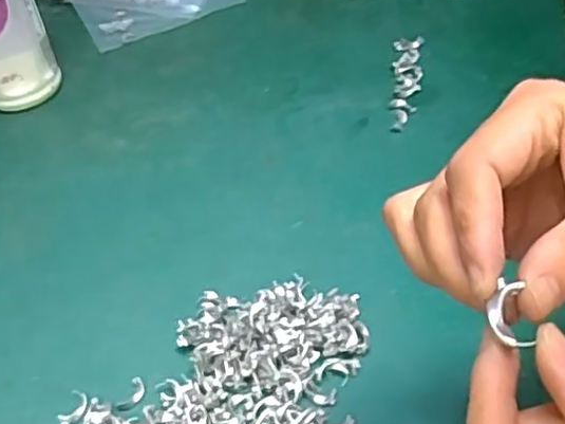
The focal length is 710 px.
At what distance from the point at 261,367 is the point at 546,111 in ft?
0.709

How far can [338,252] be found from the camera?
0.440 meters

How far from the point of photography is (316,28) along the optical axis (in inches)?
25.07

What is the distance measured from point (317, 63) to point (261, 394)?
312 millimetres

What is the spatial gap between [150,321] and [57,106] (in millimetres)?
257

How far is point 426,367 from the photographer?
1.236 feet

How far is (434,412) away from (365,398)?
0.035 m

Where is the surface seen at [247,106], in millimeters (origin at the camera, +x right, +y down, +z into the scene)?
(-28, -83, 556)

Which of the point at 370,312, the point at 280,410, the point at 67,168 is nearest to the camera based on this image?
the point at 280,410

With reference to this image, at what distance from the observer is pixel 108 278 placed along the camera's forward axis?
446mm

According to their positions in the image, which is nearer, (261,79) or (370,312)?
(370,312)

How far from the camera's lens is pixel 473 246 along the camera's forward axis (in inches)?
7.79

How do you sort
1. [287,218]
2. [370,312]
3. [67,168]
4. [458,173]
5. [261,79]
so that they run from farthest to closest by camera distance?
[261,79], [67,168], [287,218], [370,312], [458,173]

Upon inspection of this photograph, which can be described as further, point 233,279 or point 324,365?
point 233,279

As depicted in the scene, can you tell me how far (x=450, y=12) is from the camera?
0.632 meters

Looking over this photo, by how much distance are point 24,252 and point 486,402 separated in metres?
0.359

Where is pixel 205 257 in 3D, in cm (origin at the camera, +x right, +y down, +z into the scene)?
(-4.9, 2.9, 44.7)

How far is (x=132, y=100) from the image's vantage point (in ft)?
1.871

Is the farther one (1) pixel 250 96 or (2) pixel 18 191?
(1) pixel 250 96

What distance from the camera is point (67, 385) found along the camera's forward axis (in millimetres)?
388

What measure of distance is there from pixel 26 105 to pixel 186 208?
20.3cm

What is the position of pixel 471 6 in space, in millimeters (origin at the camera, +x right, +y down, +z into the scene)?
(169, -183, 635)

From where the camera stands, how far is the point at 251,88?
57.3cm
